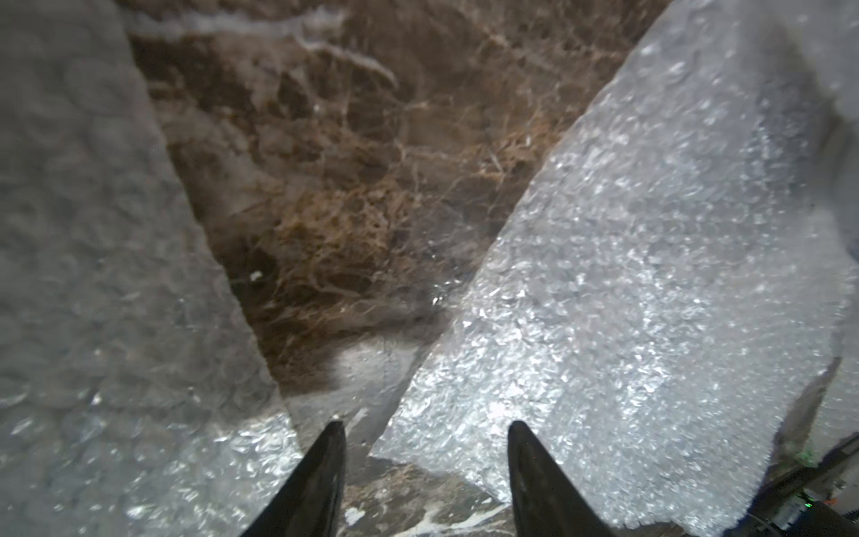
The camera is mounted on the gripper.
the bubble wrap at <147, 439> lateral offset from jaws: Left 8.6 centimeters
